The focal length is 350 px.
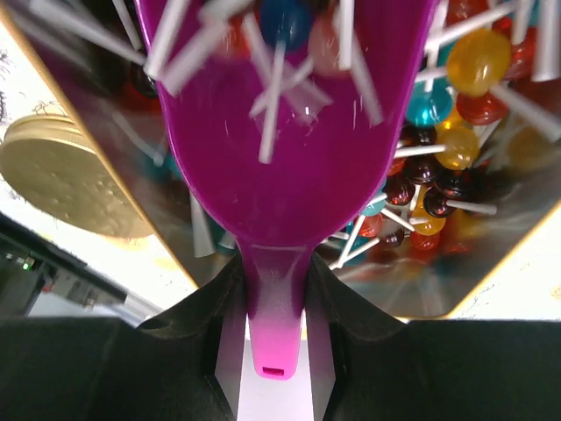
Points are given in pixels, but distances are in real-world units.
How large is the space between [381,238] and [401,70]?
0.342 feet

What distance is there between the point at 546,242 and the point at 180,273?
242mm

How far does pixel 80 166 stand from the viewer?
0.517ft

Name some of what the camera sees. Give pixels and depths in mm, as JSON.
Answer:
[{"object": "candies", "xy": [437, 157], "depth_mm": 119}, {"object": "scoop", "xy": [289, 132], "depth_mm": 97}]

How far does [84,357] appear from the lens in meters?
0.032

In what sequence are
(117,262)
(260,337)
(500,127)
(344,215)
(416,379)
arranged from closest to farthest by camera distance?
(416,379) < (344,215) < (500,127) < (260,337) < (117,262)

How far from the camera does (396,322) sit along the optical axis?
0.075m

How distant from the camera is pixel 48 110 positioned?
145mm

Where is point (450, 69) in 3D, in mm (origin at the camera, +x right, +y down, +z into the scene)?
(44, -38, 89)

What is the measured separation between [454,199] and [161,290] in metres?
0.262

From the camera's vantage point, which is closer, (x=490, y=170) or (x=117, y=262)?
(x=490, y=170)

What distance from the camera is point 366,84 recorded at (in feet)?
0.278

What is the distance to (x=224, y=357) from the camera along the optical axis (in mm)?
74

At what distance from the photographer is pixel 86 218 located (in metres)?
0.196

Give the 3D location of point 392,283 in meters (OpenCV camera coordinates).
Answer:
(0.057, 0.035, 0.175)

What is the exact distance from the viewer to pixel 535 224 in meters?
0.101

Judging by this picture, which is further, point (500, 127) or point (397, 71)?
point (500, 127)

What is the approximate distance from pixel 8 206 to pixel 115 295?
0.460 ft
